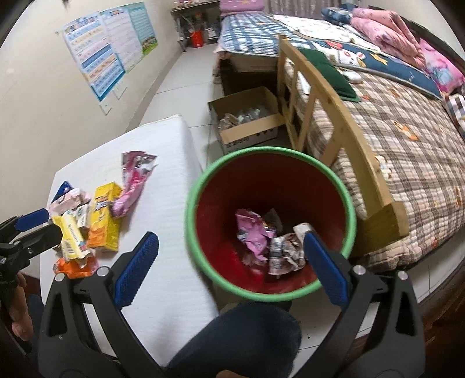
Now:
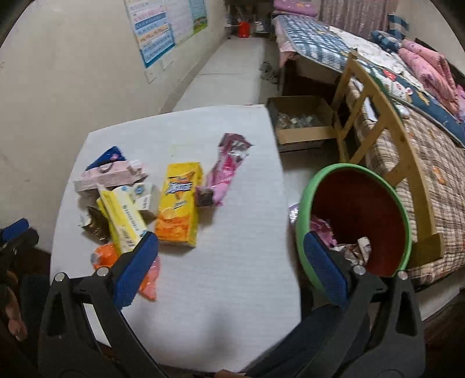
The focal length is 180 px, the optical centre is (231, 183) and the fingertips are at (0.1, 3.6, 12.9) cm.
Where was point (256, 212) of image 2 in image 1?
[160, 215]
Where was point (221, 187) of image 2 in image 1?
[123, 199]
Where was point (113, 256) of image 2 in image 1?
[67, 264]
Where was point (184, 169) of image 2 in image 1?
[105, 189]
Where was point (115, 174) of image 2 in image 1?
[64, 203]
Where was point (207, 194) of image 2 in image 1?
[111, 207]
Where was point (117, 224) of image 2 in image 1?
[63, 239]
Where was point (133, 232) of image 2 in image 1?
[74, 243]
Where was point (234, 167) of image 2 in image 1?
[143, 179]
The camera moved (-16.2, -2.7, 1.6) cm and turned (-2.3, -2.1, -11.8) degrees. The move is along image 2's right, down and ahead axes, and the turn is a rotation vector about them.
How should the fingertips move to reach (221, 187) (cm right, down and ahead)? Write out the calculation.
Same point in image 1: (123, 199)
Lens distortion: too large to triangulate
Depth ≈ 25.2 cm
Right of the camera = (x − centre x) × depth ÷ focal length = (221 − 231) × 25.2 ÷ 180 = -1.4 cm
Down from the camera = (y − centre y) × depth ÷ focal length = (187 − 183) × 25.2 ÷ 180 = 0.6 cm
Offset = (right, down, depth) − fingertips = (-1.4, 0.6, 25.2) − (0.1, 3.6, 12.9) = (-1.5, -3.0, 12.3) cm
Would closing now pinch that exact spot? no
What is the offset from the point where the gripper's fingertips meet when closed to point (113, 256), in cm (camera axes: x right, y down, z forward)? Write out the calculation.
Same point in image 1: (67, 264)
Lens distortion: too large to triangulate
Depth ≈ 20.5 cm
Right of the camera ≈ -17.3 cm
Down from the camera ≈ 10.8 cm
Offset = (right, down, depth) − fingertips = (-17.3, 10.8, 20.5) − (0.1, 3.6, 12.9) = (-17.4, 7.2, 7.6) cm
Would closing now pinch that exact spot? no
